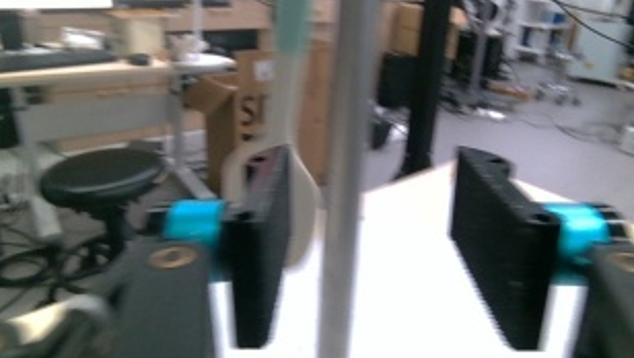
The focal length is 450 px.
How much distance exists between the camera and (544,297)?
7.9 cm

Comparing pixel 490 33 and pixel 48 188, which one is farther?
pixel 490 33

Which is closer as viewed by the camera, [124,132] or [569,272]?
[569,272]

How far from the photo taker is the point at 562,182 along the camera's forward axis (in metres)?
2.425

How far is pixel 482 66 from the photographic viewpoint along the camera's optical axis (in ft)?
13.174

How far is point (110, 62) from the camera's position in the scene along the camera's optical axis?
1562mm

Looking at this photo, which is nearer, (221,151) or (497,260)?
(497,260)

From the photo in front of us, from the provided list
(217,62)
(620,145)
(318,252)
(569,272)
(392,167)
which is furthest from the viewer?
(620,145)

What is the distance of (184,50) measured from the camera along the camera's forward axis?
159.1cm

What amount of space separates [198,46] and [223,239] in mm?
1658

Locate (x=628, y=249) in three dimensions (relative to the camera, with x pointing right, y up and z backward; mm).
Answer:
(49, -11, -69)

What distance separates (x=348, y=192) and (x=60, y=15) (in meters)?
1.958

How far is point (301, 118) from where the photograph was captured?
1.991 meters

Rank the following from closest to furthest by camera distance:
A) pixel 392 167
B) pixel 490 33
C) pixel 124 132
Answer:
pixel 124 132, pixel 392 167, pixel 490 33

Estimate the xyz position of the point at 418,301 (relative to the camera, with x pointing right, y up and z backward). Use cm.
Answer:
(11.0, -13.1, -48.3)

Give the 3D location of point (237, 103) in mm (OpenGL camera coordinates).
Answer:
(-310, 296, -1758)

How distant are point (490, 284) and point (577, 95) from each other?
4.868 m

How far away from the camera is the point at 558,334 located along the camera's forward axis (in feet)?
1.459

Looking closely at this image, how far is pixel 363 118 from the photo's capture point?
0.187 metres

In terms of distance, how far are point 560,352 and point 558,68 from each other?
16.708 feet

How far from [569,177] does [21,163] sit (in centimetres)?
288.1

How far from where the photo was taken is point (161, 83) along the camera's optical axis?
6.635 ft

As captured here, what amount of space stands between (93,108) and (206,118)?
0.462 m
